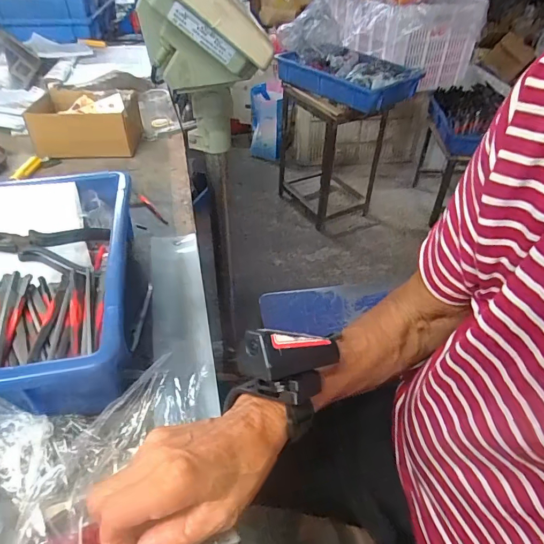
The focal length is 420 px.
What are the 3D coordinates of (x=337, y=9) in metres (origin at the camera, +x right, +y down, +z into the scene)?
(0.258, -1.037, 1.661)

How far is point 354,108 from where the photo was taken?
4.163ft

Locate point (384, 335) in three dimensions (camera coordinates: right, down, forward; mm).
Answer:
(96, 55, 361)

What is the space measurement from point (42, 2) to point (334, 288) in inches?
41.83

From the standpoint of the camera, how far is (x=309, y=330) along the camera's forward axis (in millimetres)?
1091

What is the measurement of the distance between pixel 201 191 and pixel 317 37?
67.5 centimetres

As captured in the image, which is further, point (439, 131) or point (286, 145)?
point (286, 145)

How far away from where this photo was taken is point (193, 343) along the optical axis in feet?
1.280

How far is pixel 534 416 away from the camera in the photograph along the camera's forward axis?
0.232 metres

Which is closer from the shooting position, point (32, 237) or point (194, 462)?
point (194, 462)

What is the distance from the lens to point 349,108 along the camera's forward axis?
1271 mm

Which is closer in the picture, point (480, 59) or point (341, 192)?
point (341, 192)

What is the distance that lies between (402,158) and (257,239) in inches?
35.78

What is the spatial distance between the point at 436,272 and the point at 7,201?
1.411 ft

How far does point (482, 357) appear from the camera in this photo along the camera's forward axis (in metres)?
0.259

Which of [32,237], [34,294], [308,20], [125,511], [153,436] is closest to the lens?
[125,511]

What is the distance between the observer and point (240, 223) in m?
1.607

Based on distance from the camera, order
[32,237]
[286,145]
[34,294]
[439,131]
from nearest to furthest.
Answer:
1. [34,294]
2. [32,237]
3. [439,131]
4. [286,145]

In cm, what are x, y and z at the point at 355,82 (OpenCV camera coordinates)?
(24.7, -56.3, 124.4)

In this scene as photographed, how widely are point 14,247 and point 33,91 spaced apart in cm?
60.4

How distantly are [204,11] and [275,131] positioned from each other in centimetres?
153.0

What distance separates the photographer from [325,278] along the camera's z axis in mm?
1428

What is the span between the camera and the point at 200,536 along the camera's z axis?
23.8 cm
